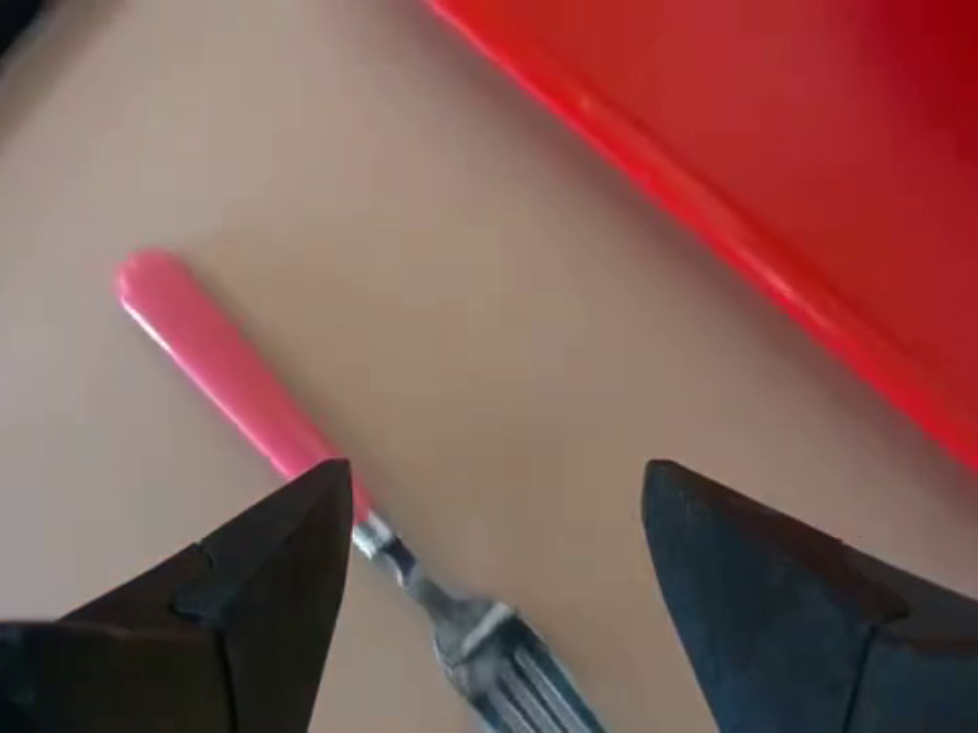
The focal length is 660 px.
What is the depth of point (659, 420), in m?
0.19
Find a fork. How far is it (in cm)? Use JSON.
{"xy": [504, 670], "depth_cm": 18.1}
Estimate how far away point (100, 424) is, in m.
0.19
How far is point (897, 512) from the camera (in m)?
0.19
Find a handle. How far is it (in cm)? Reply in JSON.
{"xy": [170, 304], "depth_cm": 18.6}
